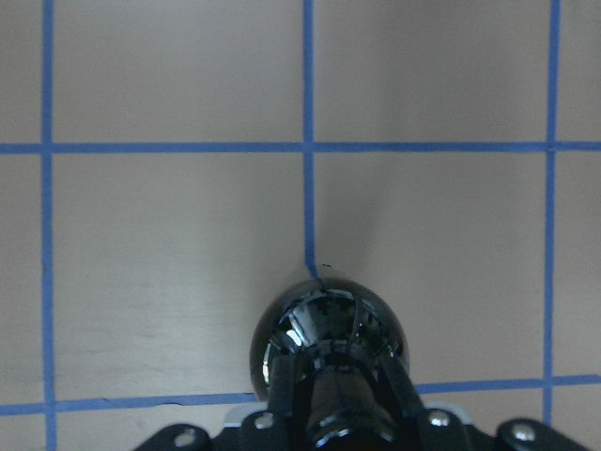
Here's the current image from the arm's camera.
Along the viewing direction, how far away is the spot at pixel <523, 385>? 44.6 cm
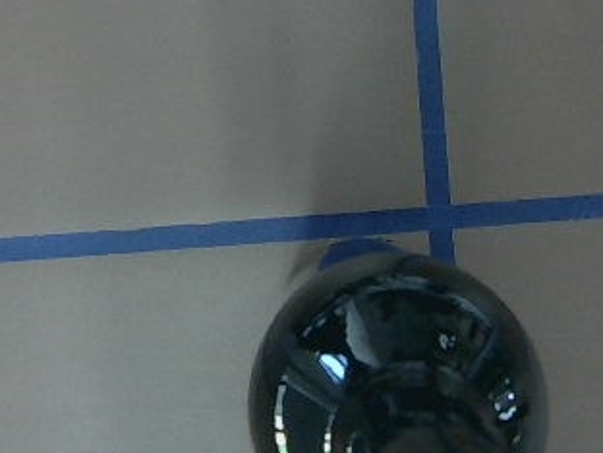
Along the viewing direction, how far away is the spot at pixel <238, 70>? 36.7 cm
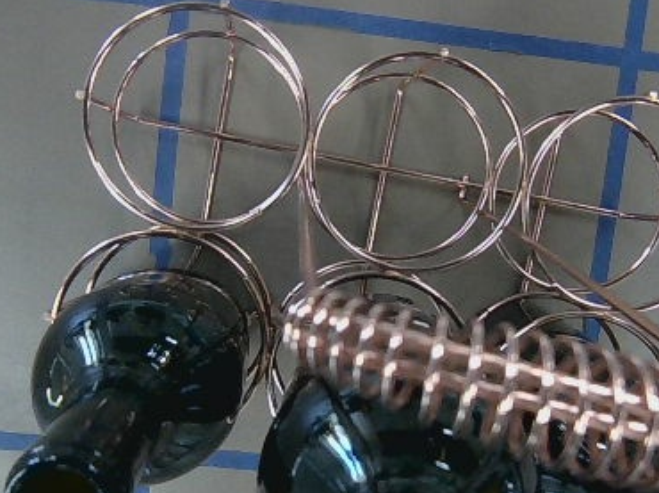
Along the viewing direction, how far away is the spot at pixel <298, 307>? 12.8 cm
